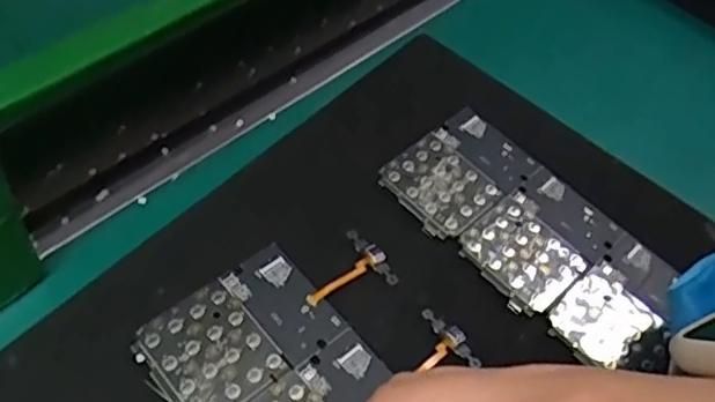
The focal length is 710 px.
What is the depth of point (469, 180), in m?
0.372
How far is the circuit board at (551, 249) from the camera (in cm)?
35.7
